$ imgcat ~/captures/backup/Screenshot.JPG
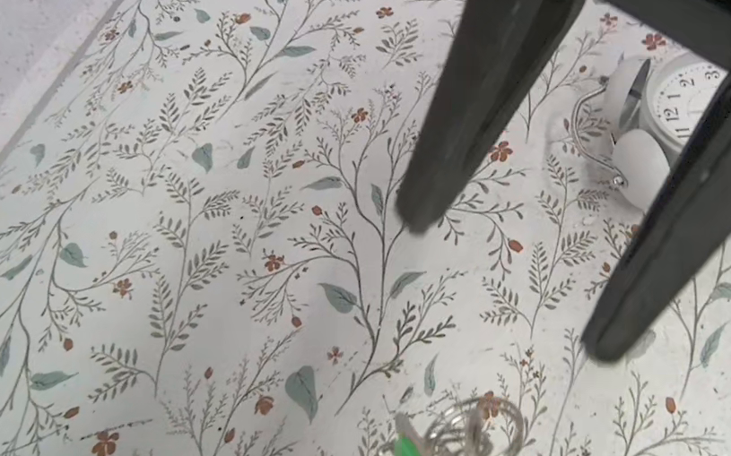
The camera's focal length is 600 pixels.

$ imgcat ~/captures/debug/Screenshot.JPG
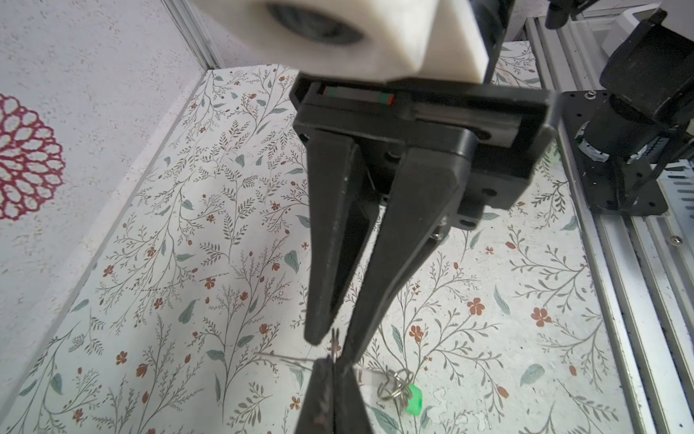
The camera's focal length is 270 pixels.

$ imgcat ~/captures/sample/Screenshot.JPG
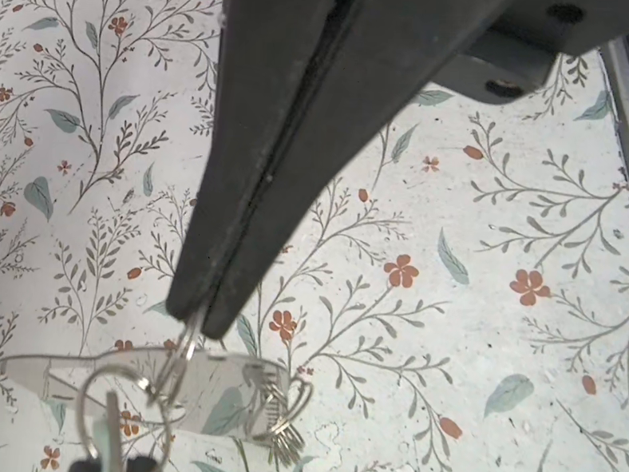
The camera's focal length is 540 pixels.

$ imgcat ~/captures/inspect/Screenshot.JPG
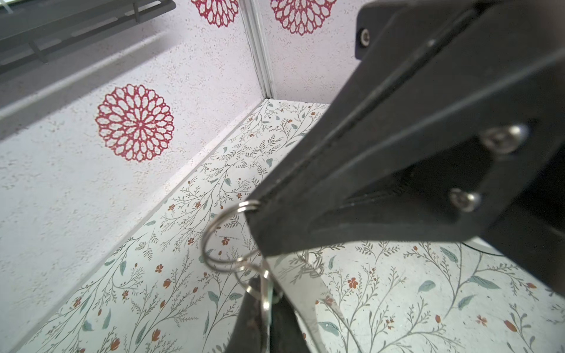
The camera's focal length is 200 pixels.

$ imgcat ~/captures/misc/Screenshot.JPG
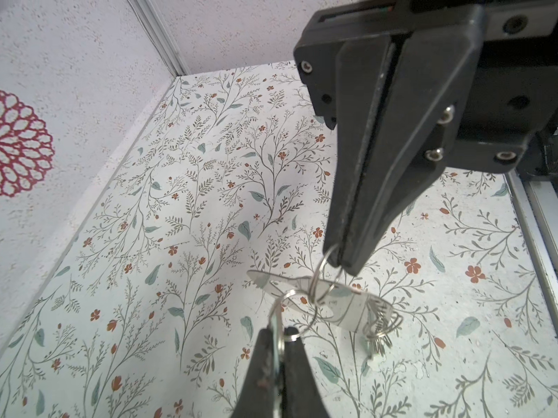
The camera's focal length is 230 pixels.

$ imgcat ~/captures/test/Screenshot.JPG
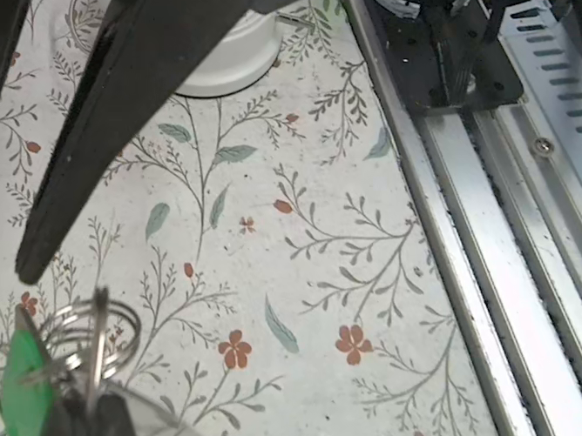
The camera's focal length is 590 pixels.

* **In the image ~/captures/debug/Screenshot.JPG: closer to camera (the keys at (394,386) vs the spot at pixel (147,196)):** the keys at (394,386)
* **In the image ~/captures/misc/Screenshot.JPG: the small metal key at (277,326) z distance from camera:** 3.4 inches
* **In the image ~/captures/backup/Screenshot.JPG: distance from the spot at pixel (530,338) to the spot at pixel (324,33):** 13.7 inches
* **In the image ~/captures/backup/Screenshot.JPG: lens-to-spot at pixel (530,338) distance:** 14.1 inches
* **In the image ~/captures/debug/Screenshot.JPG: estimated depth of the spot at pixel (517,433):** 10.0 inches
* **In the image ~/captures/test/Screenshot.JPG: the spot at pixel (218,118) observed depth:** 16.0 inches
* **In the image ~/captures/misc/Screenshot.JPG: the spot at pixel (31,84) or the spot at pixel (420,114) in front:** the spot at pixel (420,114)
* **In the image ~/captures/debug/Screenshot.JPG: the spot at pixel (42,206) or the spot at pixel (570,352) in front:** the spot at pixel (570,352)
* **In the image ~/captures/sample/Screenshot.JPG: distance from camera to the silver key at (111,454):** 3.3 inches
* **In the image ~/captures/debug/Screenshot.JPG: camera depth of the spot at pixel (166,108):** 23.5 inches
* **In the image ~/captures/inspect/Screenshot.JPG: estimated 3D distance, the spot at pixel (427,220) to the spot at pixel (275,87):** 31.4 inches
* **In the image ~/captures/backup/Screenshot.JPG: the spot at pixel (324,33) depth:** 22.6 inches
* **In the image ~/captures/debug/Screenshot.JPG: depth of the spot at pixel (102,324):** 14.4 inches
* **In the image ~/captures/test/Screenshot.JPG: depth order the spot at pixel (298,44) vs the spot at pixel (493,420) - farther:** the spot at pixel (298,44)
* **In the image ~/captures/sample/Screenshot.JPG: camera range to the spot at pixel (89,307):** 12.6 inches
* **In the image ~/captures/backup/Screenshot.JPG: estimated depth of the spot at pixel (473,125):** 3.8 inches
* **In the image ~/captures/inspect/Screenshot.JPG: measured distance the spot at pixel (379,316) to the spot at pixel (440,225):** 10.9 inches
